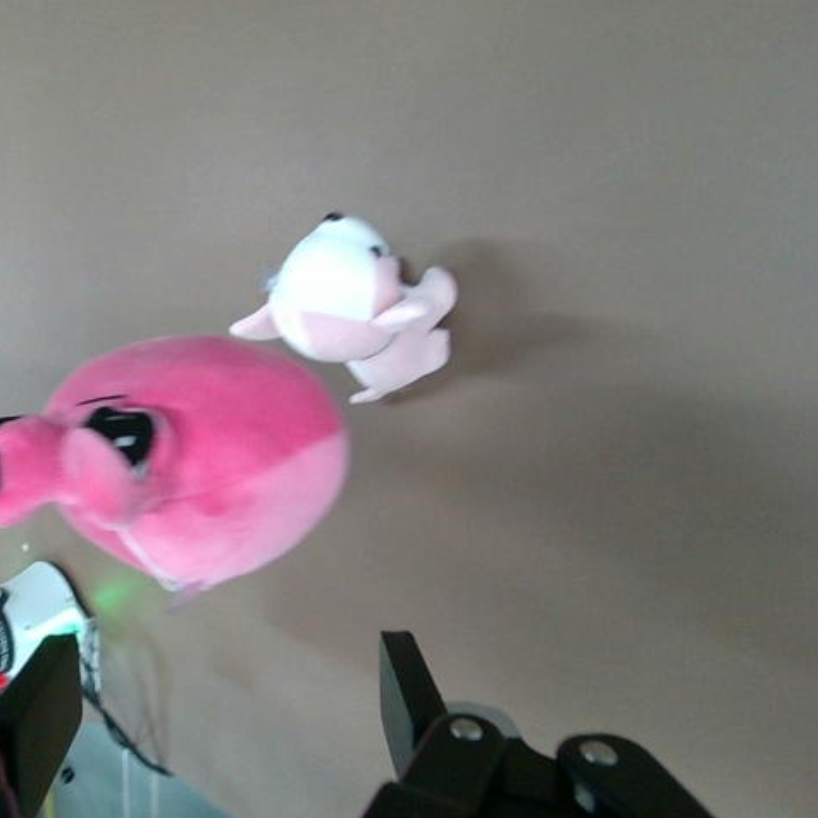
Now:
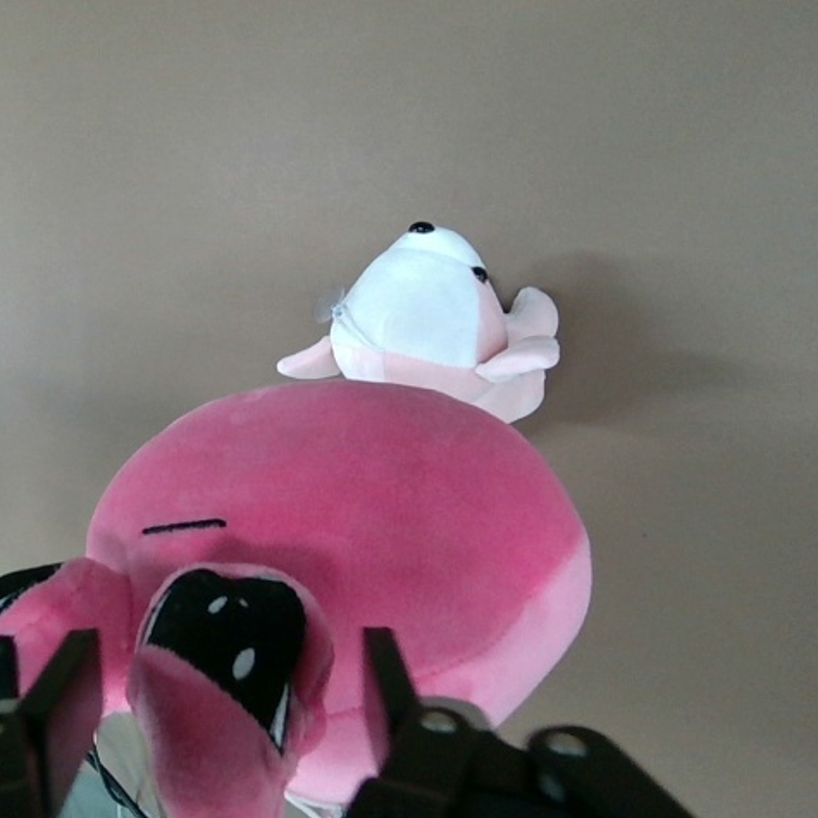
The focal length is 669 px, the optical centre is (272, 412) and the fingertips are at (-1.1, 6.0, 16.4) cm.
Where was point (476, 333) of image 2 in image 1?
[372, 294]
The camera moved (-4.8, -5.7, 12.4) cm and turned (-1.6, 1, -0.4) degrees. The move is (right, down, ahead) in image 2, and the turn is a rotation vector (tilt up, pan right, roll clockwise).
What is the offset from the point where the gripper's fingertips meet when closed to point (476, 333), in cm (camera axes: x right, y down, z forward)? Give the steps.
Same point in image 1: (372, 294)
Lens distortion: small
Without the rotation = (372, 294) rotated by (1.6, -1, 0.4) degrees = (361, 276)
Shift in x = 361 - 476 = -115 px
Pixels from centre = 361 - 272 = 89 px
Depth = (focal length · move right - pixels from centre · move ahead) / shift = (669 · (-4.8) - 89 · 12.4) / (-115) = (-3211.2 - 1103.6) / (-115) = -4314.8 / (-115) = 37.5 cm
Right of the camera = (x - centre x) · depth / focal length = (476 - 272) · 37.5 / 669 = 11.4 cm
Down from the camera = (y - centre y) · depth / focal length = (333 - 412) · 37.5 / 669 = -4.4 cm
From the fingertips = (right, down, depth) - fingertips = (11.4, -4.4, 37.5) - (-1.1, 6.0, 16.4) = (12.5, -10.4, 21.1) cm
Between the fingers? no
